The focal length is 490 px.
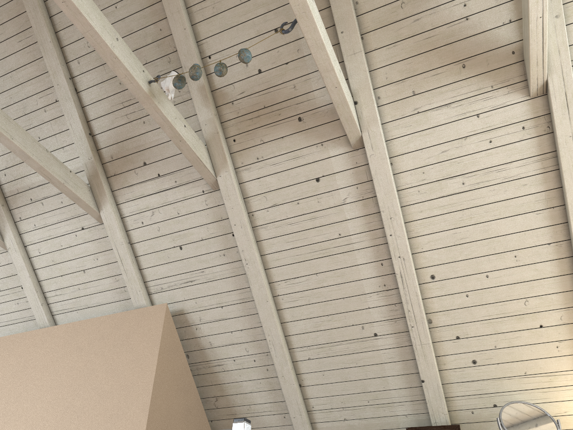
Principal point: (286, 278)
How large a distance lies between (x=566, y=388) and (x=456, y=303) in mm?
510

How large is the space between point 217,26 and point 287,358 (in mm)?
1342

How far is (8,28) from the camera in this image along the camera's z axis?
2.10 metres

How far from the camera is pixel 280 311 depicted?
2108 millimetres

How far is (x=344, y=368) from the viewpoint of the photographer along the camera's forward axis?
82.5 inches

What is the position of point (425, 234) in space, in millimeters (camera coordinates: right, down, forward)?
(518, -166, 1833)

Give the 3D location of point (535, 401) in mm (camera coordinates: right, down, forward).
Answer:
(956, 472, 1892)

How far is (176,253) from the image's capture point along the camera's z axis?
218 cm

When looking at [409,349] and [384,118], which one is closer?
[384,118]

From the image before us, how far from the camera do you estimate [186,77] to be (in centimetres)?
189

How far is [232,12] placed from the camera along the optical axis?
181 centimetres

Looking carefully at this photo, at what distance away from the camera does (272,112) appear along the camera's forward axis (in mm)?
1873

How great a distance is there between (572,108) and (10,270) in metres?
2.54

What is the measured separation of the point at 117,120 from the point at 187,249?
61 centimetres

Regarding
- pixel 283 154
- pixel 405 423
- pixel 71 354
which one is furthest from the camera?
pixel 71 354

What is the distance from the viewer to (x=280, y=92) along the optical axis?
1.84 m

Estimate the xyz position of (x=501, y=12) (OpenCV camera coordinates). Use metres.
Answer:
(0.68, -0.85, 1.56)

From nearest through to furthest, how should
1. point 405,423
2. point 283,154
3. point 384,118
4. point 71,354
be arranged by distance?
point 384,118, point 283,154, point 405,423, point 71,354

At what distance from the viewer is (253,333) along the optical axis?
2177mm

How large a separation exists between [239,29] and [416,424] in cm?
171

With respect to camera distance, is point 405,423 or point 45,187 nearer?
point 405,423

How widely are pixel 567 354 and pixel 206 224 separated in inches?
58.7
